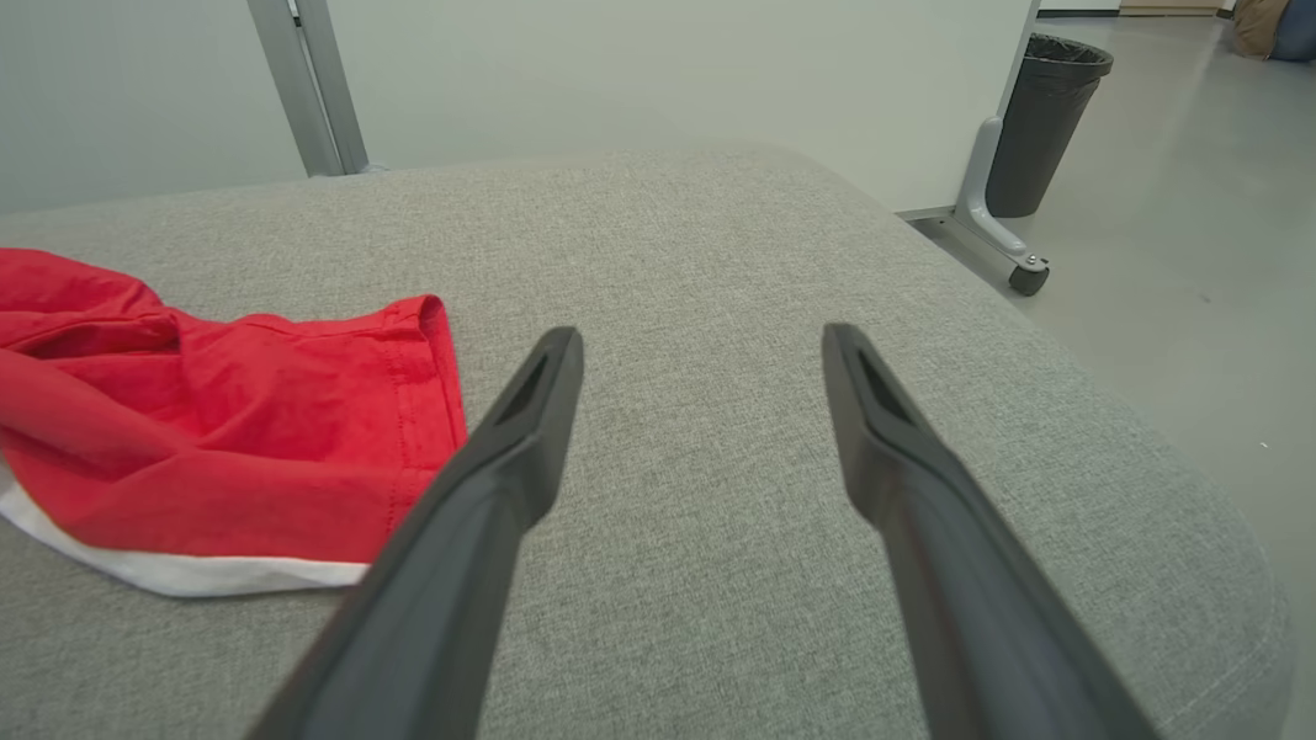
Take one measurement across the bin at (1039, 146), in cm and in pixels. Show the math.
True size ≈ 33.6 cm
Edges: (1016, 216), (1074, 42)
Apparent size = sqrt((1074 - 1016)^2 + (216 - 42)^2) = 183 px
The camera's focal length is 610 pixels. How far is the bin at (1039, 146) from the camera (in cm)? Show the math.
Distance from the camera = focal length * true size / apparent size = 610 * 33.6 / 183 = 112.0 cm
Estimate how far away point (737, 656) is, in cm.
18.0
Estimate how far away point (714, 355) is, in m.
0.274
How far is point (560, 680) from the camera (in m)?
0.172
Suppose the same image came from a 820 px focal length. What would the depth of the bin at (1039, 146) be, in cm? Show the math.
Distance from the camera = focal length * true size / apparent size = 820 * 33.6 / 183 = 150.6 cm
